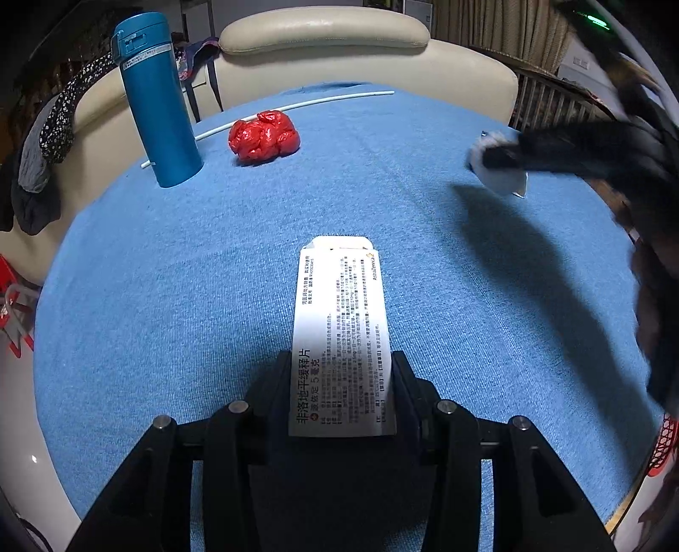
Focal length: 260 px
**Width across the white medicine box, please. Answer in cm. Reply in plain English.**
From the image, the width of the white medicine box is estimated at 4.5 cm.

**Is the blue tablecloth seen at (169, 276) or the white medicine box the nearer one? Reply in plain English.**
Looking at the blue tablecloth and the white medicine box, the camera sits closer to the white medicine box.

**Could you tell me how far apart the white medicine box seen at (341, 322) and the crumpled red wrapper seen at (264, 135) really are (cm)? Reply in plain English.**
Taking depth into account, the white medicine box and the crumpled red wrapper are 22.4 cm apart.

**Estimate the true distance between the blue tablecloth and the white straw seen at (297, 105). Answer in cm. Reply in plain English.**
The 3D distance between the blue tablecloth and the white straw comes to 41.8 cm.

